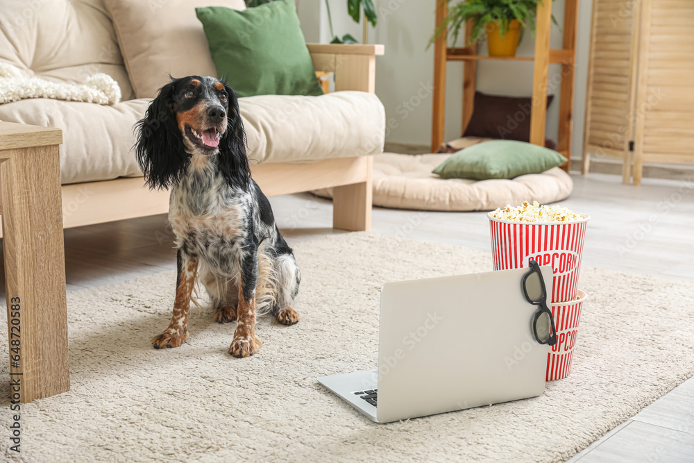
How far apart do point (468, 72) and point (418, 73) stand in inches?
15.2

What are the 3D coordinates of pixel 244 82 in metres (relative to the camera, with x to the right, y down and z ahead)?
(-0.40, -0.59, 2.76)

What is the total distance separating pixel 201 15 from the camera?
2.76 metres

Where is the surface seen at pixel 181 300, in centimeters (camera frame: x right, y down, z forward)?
(-39, 16, 168)

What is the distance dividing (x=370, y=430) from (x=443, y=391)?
0.51 ft

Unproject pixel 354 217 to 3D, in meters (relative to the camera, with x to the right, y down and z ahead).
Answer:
(0.03, -0.06, 2.95)

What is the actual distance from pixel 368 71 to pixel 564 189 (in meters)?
1.35

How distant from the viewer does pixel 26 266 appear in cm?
129

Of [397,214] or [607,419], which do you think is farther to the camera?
[397,214]

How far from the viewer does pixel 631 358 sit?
161 cm

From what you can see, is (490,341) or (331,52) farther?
(331,52)

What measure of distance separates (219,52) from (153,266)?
0.91 metres

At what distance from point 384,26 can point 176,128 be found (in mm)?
3930

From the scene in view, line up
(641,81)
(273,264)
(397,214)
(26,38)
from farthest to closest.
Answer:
(641,81)
(397,214)
(26,38)
(273,264)

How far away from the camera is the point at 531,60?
427cm

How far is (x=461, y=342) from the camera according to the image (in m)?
1.30

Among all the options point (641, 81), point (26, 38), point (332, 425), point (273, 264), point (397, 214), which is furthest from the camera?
point (641, 81)

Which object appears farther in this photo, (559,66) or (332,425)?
(559,66)

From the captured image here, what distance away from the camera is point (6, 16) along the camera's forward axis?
246 cm

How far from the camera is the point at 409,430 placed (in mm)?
1253

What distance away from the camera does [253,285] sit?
65.6 inches

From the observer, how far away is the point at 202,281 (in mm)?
1829

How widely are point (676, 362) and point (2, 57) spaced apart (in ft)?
7.57
